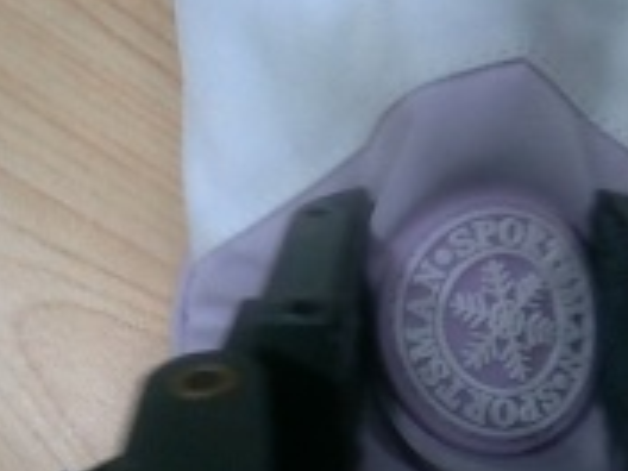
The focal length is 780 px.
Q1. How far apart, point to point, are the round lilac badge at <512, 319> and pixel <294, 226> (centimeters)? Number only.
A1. 2.7

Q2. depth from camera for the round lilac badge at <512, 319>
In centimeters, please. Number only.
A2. 8.7

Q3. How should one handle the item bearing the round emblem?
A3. Grip gently, avoiding scratching the emblem.

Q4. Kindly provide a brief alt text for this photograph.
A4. Snowflake emblem between black gripper fingers

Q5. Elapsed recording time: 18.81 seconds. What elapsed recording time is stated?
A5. The stated elapsed recording time is 18.81 seconds.

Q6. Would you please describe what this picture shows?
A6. The picture shows a close view of a white and lilac item on a wood-grain surface, with a round lilac badge bearing a snowflake and lettering between two dark gripper fingers.

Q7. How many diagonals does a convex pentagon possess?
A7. A convex pentagon possesses five diagonals.

